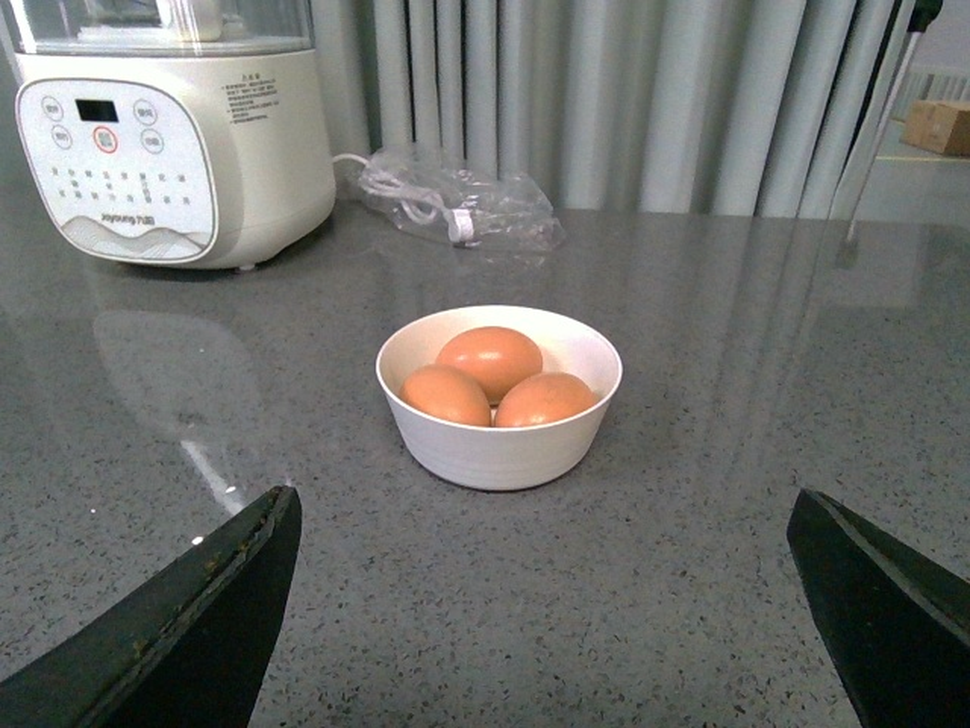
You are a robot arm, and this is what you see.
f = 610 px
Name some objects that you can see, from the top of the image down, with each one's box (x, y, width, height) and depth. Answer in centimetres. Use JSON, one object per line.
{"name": "white kitchen appliance", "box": [2, 0, 333, 268], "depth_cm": 42.5}
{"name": "clear plastic bag", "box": [333, 144, 231, 108], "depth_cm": 60.2}
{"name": "white power cord", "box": [332, 153, 142, 90], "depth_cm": 60.7}
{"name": "white bowl", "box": [376, 305, 245, 186], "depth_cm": 26.1}
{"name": "brown egg", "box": [436, 326, 107, 77], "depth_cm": 30.9}
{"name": "brown egg", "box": [399, 364, 92, 62], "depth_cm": 27.8}
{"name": "brown egg", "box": [494, 373, 103, 55], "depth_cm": 27.0}

